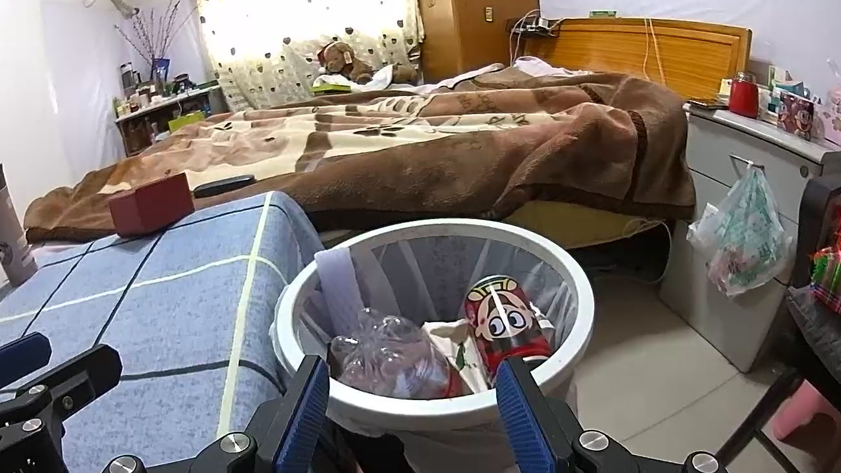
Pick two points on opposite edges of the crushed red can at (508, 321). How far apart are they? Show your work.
Real span ≈ 4.8 cm
Endpoints: (474, 335), (535, 312)
Apparent span = √((535 - 474)² + (335 - 312)²) = 65 px
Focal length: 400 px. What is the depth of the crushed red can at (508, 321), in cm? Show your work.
Distance from the camera = focal length · real span / apparent span = 400 · 4.8 / 65 = 29.5 cm
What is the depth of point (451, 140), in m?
0.801
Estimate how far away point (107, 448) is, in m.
0.186
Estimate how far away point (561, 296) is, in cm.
31.4
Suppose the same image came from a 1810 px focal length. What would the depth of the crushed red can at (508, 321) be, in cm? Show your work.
Distance from the camera = focal length · real span / apparent span = 1810 · 4.8 / 65 = 133.7 cm
